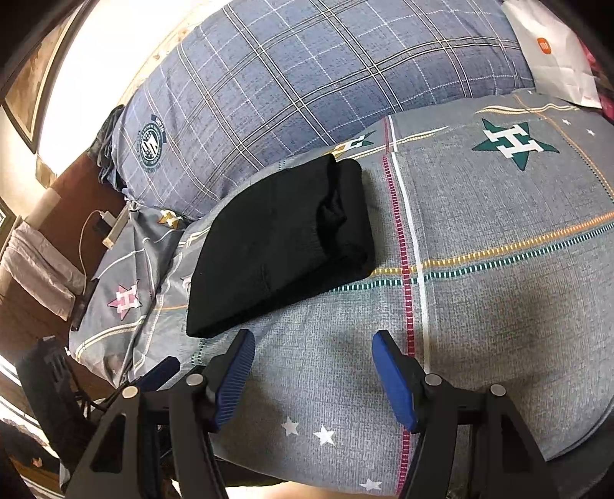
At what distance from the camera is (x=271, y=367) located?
0.189 meters

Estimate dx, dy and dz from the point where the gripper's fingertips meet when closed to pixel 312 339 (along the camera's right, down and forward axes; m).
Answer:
(0.000, 0.019, 0.053)

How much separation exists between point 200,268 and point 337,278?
17.1cm

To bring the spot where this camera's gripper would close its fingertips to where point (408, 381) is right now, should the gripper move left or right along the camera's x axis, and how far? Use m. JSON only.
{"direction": "right", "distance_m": 0.036}

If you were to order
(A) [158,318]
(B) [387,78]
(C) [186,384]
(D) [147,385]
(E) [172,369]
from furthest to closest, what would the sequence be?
(A) [158,318] > (B) [387,78] > (E) [172,369] > (D) [147,385] > (C) [186,384]

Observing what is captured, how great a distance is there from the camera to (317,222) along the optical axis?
15.6 cm

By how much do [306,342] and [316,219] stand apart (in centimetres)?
9.7

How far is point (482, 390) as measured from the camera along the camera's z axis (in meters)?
0.097

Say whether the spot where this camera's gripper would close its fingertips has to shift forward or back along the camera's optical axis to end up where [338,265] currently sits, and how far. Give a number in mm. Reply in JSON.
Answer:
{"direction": "forward", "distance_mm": 35}

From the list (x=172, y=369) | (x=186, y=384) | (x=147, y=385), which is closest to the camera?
(x=186, y=384)

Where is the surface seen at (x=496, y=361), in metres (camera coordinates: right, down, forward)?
(0.113, 0.056, 0.102)

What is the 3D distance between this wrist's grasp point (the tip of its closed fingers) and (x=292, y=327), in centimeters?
7.1

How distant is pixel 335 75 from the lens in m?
0.323

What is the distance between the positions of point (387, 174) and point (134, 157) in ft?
2.344

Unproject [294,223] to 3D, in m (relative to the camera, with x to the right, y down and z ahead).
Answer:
(-0.012, -0.034, 0.174)

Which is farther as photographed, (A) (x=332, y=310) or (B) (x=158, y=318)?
(B) (x=158, y=318)

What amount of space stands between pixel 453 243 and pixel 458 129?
0.180 m

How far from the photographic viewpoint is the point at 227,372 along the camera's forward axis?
8.3cm

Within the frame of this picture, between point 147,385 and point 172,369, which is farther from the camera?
point 172,369

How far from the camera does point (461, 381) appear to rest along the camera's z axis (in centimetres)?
11.0

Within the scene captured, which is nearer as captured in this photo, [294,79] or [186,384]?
[186,384]

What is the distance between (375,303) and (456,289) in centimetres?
6.0

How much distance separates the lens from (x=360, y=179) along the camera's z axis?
201 mm

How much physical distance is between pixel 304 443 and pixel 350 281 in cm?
13.4

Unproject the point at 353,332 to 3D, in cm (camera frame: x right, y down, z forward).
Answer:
(3.1, 4.7, 16.8)

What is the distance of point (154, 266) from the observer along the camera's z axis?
1.570 ft

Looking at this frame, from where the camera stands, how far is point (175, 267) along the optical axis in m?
0.464
